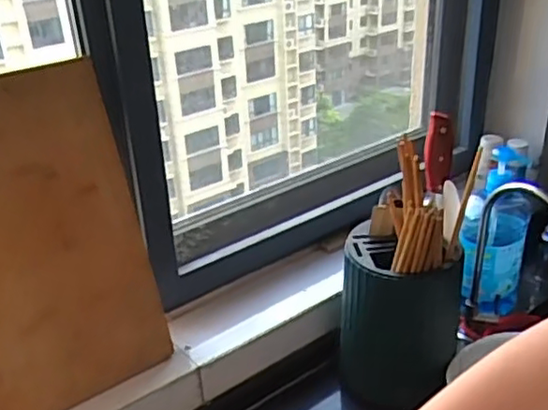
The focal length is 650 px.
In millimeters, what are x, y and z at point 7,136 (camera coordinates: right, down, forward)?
(-283, -72, 700)

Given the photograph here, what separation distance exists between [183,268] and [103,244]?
0.147m

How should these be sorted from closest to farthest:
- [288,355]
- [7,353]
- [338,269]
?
1. [7,353]
2. [288,355]
3. [338,269]

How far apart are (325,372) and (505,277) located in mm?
304

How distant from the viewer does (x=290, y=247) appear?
3.314ft

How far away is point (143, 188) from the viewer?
82.0 cm

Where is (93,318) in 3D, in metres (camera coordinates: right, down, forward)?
(-0.214, 0.136, 0.770)

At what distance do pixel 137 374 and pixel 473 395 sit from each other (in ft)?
1.680

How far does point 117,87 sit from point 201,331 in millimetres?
378

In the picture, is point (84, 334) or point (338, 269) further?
point (338, 269)

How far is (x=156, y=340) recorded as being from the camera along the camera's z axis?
0.817m

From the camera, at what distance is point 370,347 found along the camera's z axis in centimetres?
84.5

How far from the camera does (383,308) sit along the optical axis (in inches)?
31.80

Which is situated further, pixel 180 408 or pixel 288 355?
pixel 288 355

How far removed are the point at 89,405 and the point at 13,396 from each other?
0.086m

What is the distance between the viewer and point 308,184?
106.7 cm

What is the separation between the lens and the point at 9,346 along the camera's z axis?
70.7 centimetres

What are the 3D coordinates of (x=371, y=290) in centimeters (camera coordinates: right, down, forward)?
(11.8, 10.5, 78.7)

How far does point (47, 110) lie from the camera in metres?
0.720

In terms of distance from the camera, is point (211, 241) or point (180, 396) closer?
point (180, 396)

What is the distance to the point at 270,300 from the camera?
1014mm

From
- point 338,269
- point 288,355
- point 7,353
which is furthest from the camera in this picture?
point 338,269

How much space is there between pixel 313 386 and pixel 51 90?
562 millimetres
